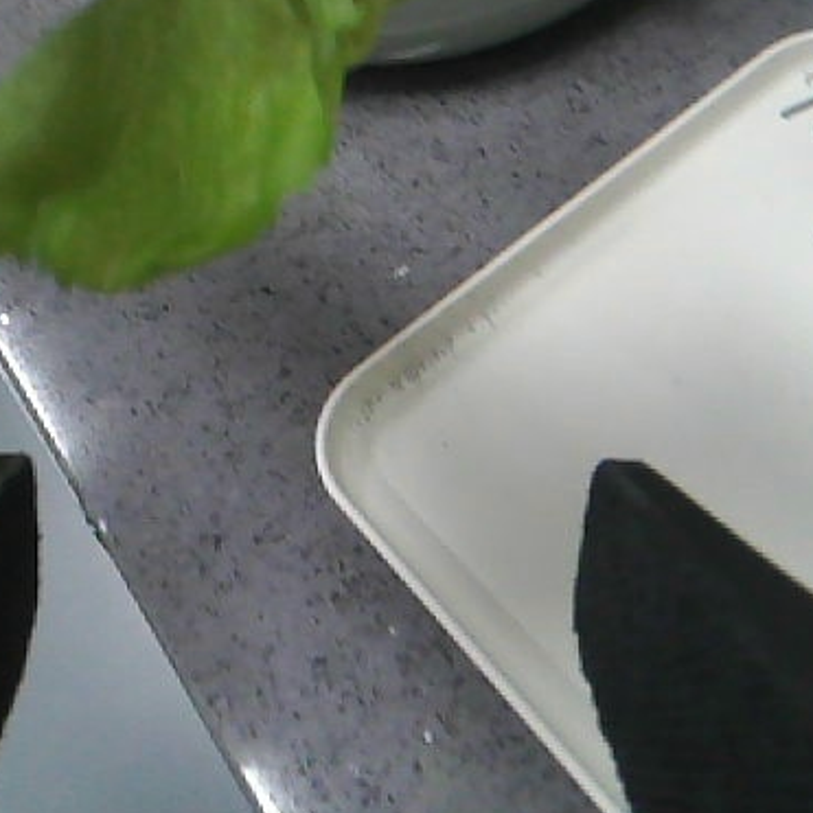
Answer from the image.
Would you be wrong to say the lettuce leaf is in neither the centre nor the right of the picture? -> no
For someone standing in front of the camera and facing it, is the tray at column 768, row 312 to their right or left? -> left
